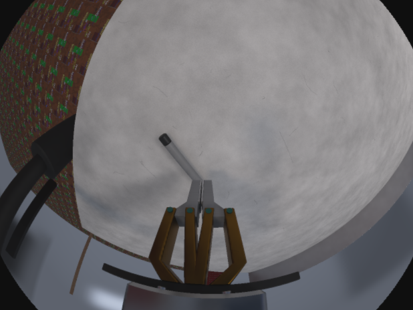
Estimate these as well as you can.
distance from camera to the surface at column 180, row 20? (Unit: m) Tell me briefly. 0.083 m.
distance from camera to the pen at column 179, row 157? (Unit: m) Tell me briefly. 0.150 m.
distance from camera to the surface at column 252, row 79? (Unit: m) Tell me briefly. 0.114 m.
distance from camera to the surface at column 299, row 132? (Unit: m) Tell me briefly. 0.142 m.
